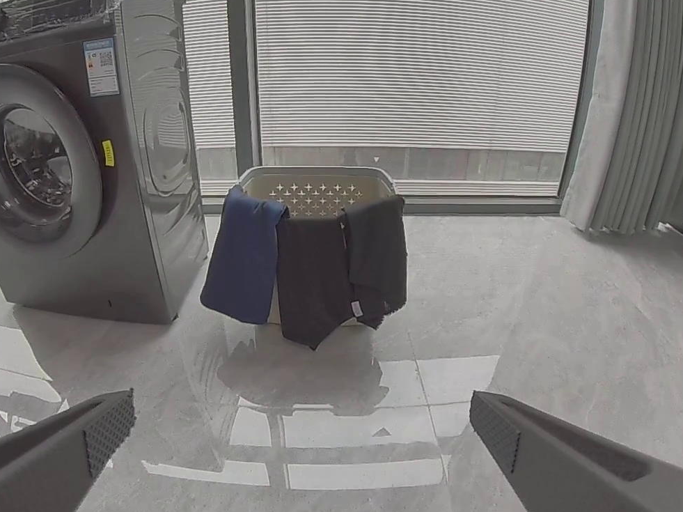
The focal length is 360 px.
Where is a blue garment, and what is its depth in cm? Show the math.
Position in the image: (243, 267)
Endpoints: (213, 247), (276, 262)
Span in pixels = √((276 − 213)² + (262 − 247)²) = 65 px
True span ≈ 14.6 cm
Distance from the camera = focal length × true span / span in pixels = 360 × 14.6 / 65 = 80.9 cm
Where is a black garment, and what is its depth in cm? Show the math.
Position in the image: (312, 249)
Endpoints: (277, 284), (347, 278)
Span in pixels = √((347 − 277)² + (284 − 278)²) = 70 px
True span ≈ 15.4 cm
Distance from the camera = focal length × true span / span in pixels = 360 × 15.4 / 70 = 79.2 cm
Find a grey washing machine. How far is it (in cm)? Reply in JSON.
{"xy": [62, 89], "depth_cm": 64.5}
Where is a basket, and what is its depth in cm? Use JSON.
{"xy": [312, 189], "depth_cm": 100.3}
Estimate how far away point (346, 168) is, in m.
0.97
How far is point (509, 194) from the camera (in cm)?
154.4
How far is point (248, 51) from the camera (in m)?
1.22
